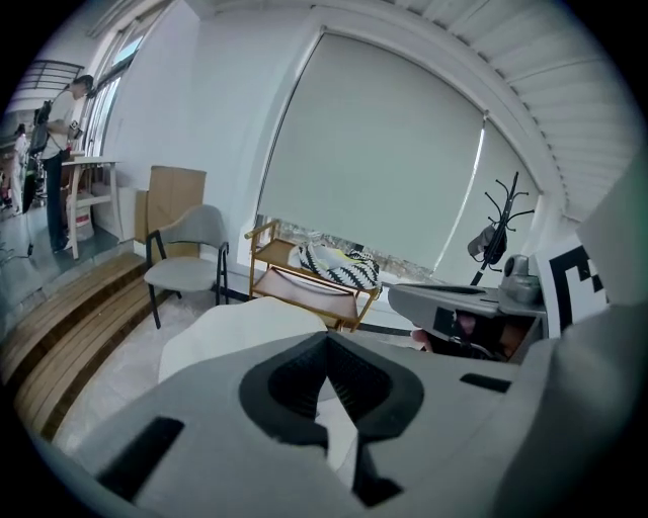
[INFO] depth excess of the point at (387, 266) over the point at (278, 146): 482 mm
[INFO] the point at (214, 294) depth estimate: 1185 mm
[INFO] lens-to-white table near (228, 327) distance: 600 mm
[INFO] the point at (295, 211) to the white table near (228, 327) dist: 915 mm
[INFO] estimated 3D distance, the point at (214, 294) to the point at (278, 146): 1357 mm
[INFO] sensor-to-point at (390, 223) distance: 1187 mm
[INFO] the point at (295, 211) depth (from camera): 1167 mm
